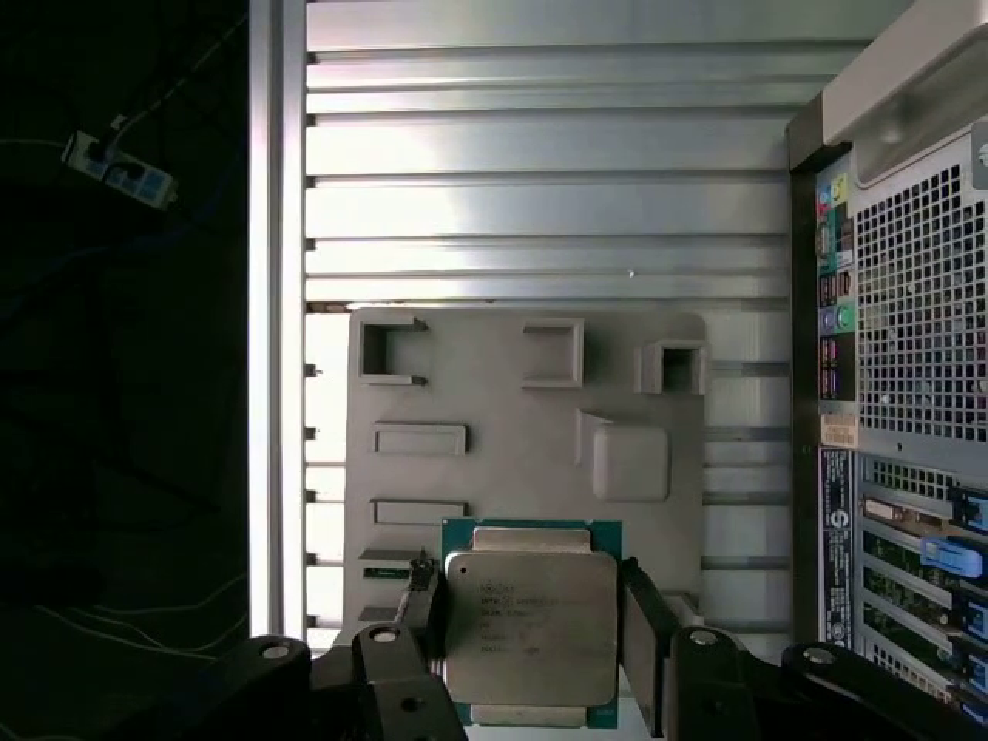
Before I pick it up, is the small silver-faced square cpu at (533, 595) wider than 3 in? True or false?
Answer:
false
